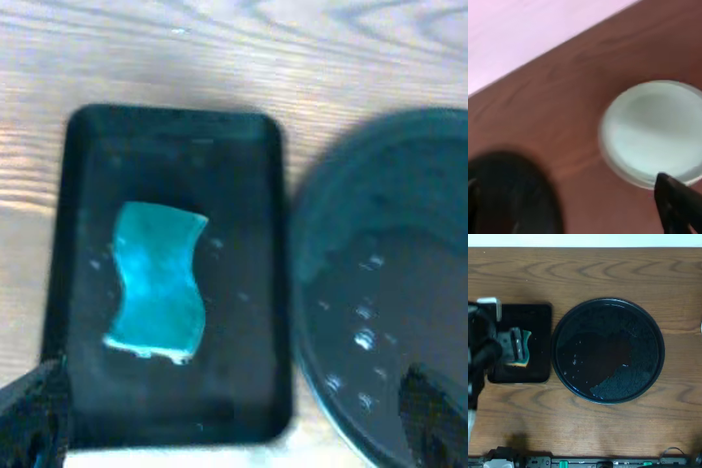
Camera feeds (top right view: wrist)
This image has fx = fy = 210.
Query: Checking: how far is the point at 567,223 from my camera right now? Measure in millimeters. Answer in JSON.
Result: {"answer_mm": 370}
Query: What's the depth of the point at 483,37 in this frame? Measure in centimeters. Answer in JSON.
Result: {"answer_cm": 48}
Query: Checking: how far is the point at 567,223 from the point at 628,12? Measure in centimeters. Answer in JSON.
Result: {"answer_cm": 50}
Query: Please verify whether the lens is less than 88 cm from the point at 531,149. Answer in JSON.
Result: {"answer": true}
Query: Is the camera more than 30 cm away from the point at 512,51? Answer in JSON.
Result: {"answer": true}
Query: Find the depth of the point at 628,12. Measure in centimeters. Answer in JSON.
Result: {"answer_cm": 54}
